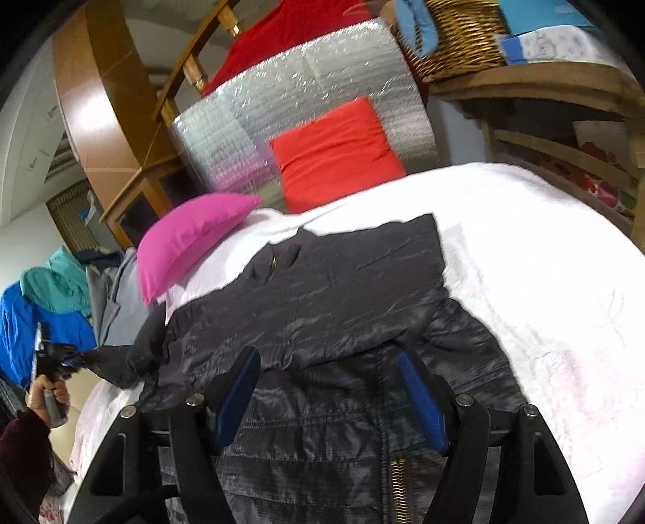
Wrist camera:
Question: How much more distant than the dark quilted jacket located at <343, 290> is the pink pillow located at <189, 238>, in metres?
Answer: Approximately 0.245 m.

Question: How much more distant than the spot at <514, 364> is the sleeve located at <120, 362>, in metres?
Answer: Approximately 0.135 m.

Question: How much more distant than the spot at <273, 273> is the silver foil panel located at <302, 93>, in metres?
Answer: Approximately 0.276 m.

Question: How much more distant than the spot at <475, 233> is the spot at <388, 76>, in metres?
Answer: Approximately 0.321 m.

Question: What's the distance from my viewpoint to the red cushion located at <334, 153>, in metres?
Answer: Approximately 0.712 m.

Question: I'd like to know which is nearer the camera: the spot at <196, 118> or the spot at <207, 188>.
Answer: The spot at <196, 118>.

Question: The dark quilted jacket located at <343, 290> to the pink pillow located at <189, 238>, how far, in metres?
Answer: Approximately 0.444 m.

